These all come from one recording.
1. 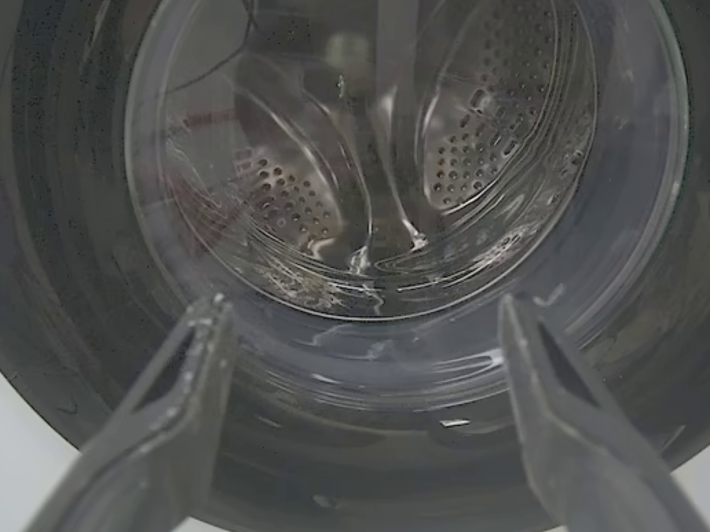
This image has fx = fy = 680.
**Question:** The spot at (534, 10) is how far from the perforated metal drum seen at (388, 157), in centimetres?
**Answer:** 12.7

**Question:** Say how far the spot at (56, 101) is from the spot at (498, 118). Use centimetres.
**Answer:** 25.5

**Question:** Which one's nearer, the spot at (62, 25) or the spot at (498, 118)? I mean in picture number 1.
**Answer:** spot at (62, 25)

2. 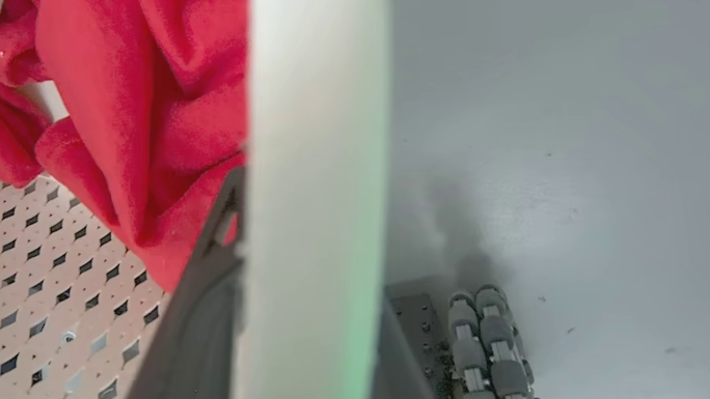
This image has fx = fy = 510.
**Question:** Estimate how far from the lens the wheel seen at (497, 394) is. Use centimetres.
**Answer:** 36.4

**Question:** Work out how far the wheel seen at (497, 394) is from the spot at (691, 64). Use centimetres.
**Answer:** 26.2

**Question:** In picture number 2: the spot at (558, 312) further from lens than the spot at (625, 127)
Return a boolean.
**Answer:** True

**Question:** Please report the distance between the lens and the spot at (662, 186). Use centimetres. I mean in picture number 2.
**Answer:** 41.2

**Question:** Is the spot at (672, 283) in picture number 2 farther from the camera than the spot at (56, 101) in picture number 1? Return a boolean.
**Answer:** True

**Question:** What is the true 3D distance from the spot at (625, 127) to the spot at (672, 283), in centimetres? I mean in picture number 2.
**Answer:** 13.5

